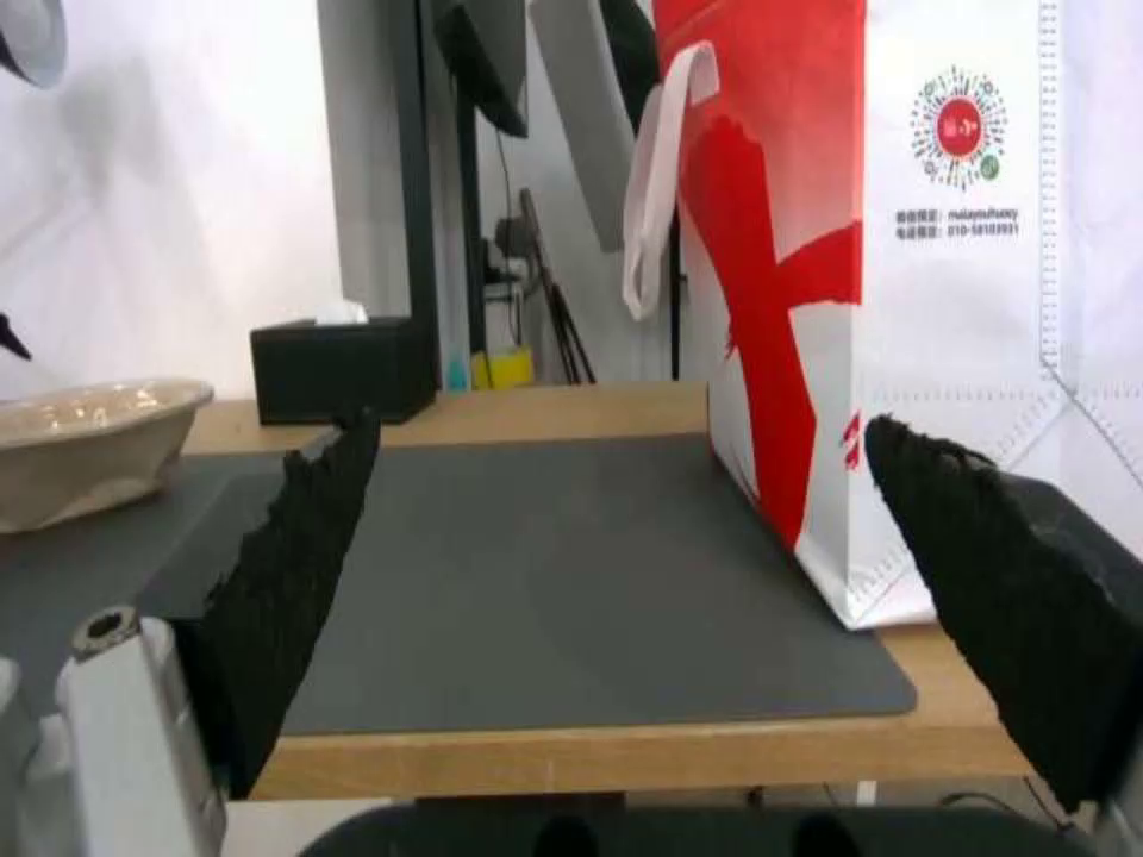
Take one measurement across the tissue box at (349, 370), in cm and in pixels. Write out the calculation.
Real size ≈ 22.3 cm
Edges: (255, 372), (436, 370)
Size in pixels = √((436 − 255)² + (372 − 370)²) = 181 px
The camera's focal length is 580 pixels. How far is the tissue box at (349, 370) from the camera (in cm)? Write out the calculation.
Distance = focal length × real size ÷ size in pixels = 580 × 22.3 ÷ 181 = 71.5 cm
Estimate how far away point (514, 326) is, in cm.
191.6
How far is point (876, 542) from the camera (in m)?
0.295
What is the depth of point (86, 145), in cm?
85.1
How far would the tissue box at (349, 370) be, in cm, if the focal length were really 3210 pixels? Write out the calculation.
Distance = focal length × real size ÷ size in pixels = 3210 × 22.3 ÷ 181 = 395.5 cm
